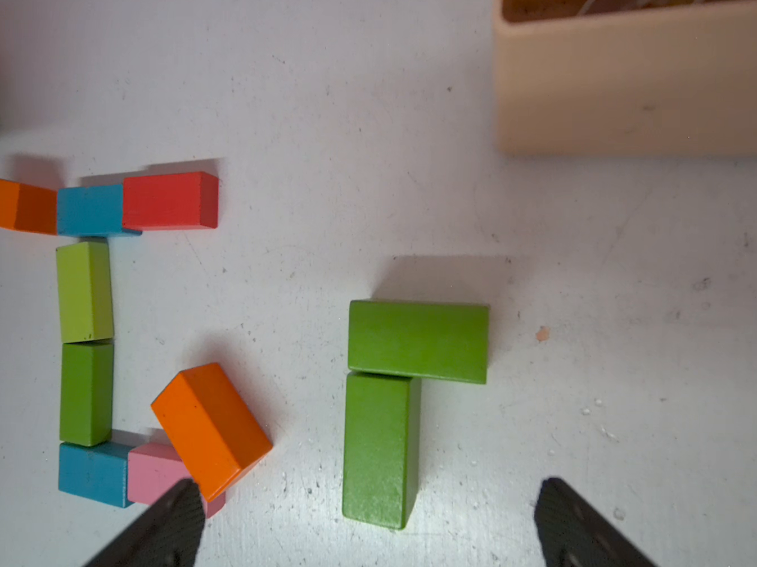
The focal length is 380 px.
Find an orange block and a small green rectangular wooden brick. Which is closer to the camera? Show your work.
Orange block: at (213, 431), depth ≈ 19.5 cm
Small green rectangular wooden brick: at (405, 339), depth ≈ 16.3 cm
Depths: 16.3 < 19.5
Closer to the camera: small green rectangular wooden brick
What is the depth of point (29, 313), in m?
0.283
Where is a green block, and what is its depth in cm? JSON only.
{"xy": [382, 398], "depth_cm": 16.7}
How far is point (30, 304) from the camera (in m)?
0.283
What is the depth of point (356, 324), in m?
0.170
